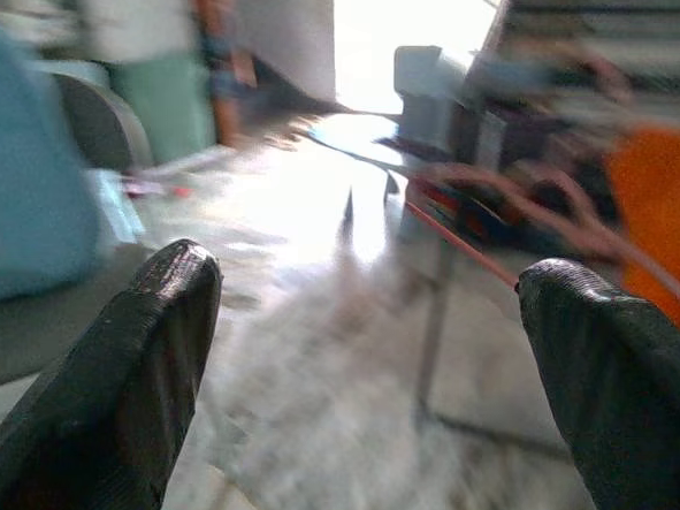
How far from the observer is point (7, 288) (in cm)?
81.1

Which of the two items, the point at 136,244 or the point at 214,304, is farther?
the point at 136,244

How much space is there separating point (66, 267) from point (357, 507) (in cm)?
69.6

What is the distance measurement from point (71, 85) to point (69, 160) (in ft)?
0.489

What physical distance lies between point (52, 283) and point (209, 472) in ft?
1.566

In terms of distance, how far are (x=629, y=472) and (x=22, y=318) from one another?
931mm

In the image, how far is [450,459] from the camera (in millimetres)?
952

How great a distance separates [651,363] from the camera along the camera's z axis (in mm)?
64

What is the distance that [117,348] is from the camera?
62 millimetres

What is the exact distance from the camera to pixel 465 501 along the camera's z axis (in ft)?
2.891

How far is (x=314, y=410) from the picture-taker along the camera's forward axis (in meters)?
1.057

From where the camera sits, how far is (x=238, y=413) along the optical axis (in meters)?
1.054

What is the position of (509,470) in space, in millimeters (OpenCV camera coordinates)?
(340, 432, 932)

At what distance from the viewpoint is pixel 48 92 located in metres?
0.802

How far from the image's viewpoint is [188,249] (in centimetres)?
9.4

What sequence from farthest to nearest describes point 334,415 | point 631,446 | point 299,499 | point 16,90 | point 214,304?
point 334,415 → point 299,499 → point 16,90 → point 214,304 → point 631,446

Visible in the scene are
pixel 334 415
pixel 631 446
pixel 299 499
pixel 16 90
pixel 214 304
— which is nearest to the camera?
pixel 631 446

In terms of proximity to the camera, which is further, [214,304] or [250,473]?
[250,473]

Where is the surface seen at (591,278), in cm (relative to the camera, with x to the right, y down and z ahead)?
(4.6, 0.4, 8.6)

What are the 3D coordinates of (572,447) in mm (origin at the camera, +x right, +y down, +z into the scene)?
(41, 34, 83)

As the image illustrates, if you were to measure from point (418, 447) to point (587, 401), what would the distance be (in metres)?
0.982

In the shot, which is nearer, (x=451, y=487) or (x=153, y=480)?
(x=153, y=480)
